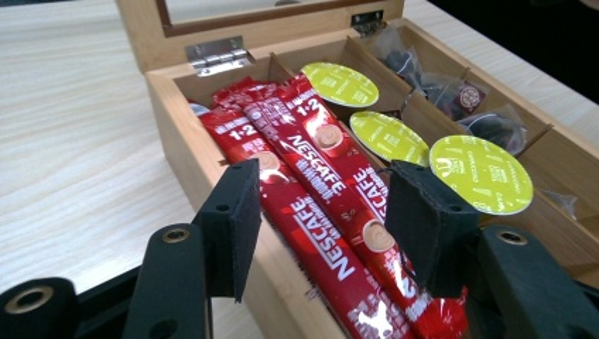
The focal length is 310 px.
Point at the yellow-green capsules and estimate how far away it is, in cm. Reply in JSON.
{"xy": [482, 173], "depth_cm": 15.9}
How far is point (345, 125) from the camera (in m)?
0.19
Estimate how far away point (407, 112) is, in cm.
21.5
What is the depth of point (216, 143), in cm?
15.7
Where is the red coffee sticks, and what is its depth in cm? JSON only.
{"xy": [318, 191], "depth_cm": 14.1}
